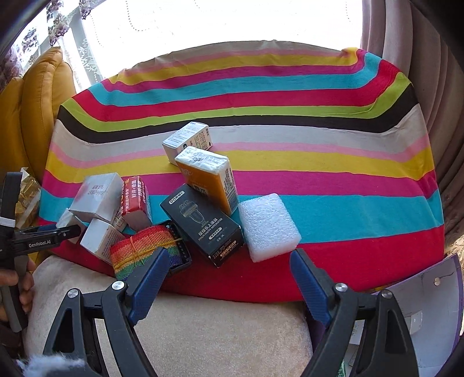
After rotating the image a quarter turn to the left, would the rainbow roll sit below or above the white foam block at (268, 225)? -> below
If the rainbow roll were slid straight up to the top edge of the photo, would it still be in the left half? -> yes
